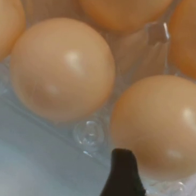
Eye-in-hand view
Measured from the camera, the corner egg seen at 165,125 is 12.0 centimeters away.
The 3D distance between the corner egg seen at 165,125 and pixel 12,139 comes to 9.8 centimeters.
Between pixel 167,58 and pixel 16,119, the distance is 9.1 centimeters.
